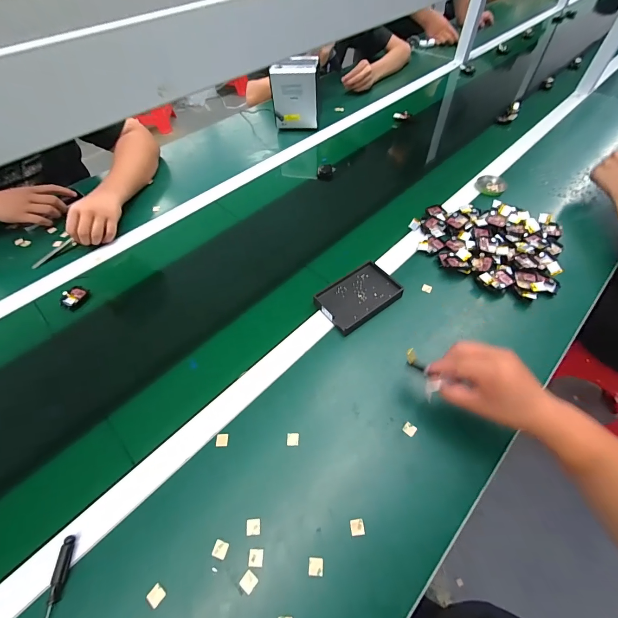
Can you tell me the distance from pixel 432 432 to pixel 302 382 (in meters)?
0.197

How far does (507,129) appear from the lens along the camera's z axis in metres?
0.918

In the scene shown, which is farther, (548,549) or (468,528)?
(468,528)

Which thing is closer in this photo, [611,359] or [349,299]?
[349,299]

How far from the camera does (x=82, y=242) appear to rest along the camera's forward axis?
632mm

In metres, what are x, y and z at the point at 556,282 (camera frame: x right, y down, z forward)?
(0.448, -0.047, 0.544)

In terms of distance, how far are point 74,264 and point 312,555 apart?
0.658 meters

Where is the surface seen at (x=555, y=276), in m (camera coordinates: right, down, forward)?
(0.454, -0.059, 0.552)

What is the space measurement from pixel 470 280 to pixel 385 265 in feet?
0.519

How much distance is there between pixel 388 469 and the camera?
39.2cm

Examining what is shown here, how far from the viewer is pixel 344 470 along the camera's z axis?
396mm

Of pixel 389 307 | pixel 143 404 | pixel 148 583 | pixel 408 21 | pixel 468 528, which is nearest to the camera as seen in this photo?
pixel 148 583

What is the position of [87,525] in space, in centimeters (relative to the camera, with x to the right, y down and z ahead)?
(-26.7, 26.2, 37.1)

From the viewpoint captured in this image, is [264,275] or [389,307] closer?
[389,307]

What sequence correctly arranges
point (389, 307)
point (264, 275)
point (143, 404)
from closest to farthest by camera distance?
point (143, 404), point (389, 307), point (264, 275)

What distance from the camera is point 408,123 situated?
4.662 ft

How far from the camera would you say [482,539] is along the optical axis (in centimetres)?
88.8

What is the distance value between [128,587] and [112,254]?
56.8cm

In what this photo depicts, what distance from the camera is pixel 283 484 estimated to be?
390 millimetres

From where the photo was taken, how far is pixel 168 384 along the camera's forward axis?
0.479 m

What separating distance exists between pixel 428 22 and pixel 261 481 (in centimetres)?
178.3

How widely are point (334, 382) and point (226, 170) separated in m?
0.738

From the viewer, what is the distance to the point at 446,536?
1.147ft
